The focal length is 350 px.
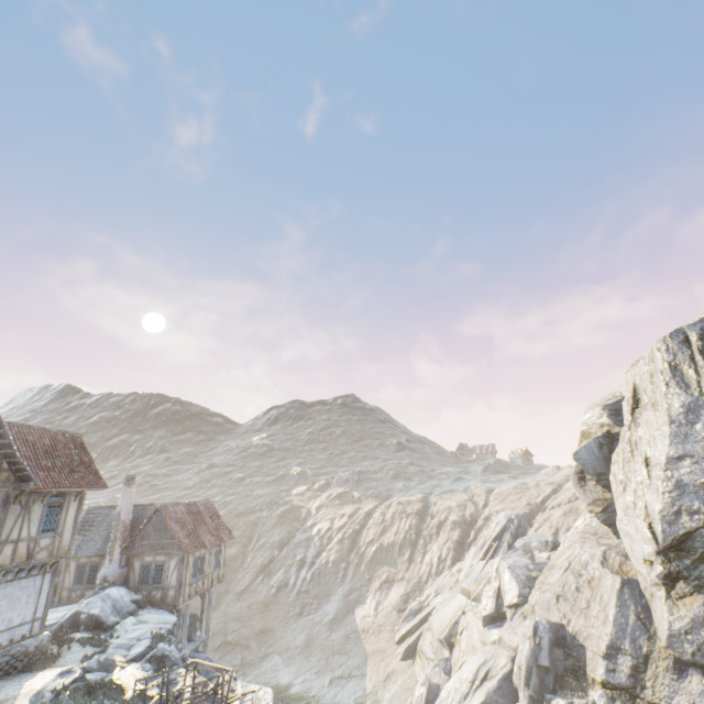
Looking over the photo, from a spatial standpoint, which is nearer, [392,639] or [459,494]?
[392,639]

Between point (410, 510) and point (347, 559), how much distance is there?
13703 millimetres

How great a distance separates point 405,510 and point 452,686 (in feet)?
115

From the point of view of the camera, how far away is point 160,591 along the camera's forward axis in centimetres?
2275

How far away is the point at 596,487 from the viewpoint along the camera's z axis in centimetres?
2605

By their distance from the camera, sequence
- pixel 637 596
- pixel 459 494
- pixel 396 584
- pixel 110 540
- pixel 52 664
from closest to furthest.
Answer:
pixel 52 664, pixel 637 596, pixel 110 540, pixel 396 584, pixel 459 494

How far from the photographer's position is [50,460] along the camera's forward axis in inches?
671

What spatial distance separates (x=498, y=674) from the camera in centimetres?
2162

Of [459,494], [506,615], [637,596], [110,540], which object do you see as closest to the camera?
[637,596]

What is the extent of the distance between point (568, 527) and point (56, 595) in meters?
47.5

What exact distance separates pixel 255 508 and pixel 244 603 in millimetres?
24097

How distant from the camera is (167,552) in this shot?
23.5 m

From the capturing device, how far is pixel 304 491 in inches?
2943

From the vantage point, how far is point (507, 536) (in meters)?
33.7

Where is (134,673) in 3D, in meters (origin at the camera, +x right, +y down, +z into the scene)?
(-8.06, 11.94, 13.06)

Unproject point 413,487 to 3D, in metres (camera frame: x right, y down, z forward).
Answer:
(12.70, 28.27, 73.25)

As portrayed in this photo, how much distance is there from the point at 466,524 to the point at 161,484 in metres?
66.7

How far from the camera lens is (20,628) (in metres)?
14.9

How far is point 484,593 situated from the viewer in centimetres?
2844

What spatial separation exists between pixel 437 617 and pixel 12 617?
103ft

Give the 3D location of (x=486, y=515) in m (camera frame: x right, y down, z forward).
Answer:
(19.39, 23.51, 50.66)

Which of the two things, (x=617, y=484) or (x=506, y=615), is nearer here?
(x=617, y=484)
